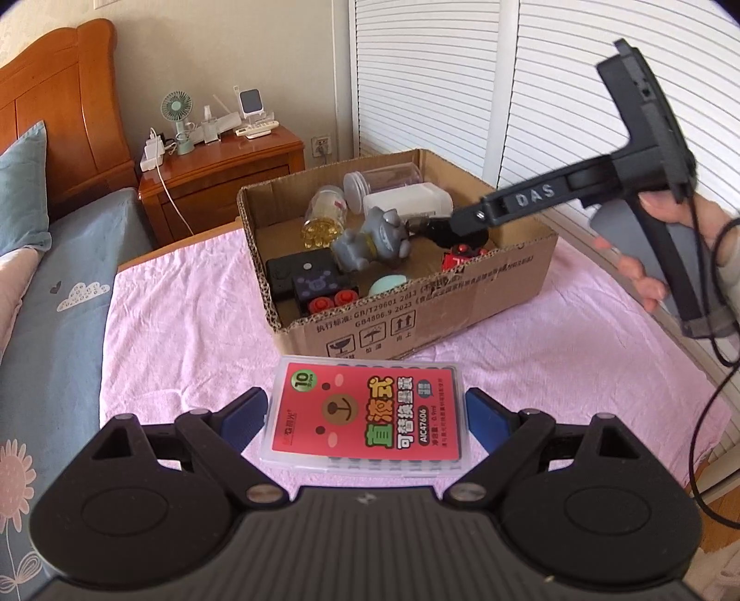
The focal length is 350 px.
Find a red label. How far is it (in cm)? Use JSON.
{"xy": [350, 412], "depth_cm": 13.9}
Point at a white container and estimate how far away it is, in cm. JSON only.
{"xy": [425, 199], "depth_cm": 34.8}
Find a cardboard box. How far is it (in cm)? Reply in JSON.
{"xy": [438, 303], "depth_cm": 24.9}
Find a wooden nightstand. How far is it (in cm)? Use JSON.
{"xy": [204, 180], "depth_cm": 79.1}
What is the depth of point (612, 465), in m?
0.058
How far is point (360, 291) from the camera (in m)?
0.309
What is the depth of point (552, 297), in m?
0.323
